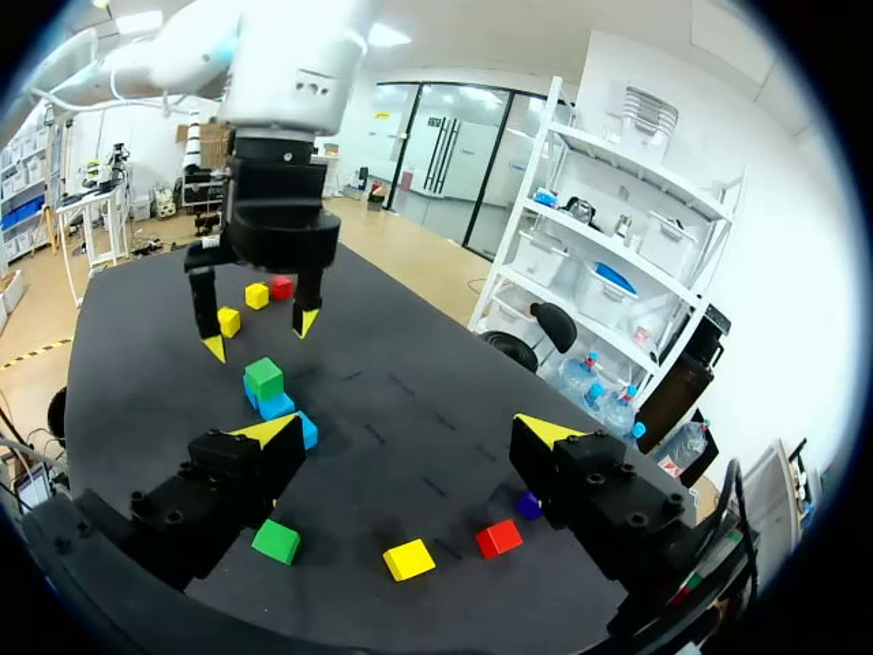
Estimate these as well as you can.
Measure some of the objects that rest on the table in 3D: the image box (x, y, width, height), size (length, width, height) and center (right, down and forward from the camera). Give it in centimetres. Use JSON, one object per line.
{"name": "red cube", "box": [476, 519, 46, 40], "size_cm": [3.0, 2.9, 3.0], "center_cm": [6.2, 20.8, 22.0]}

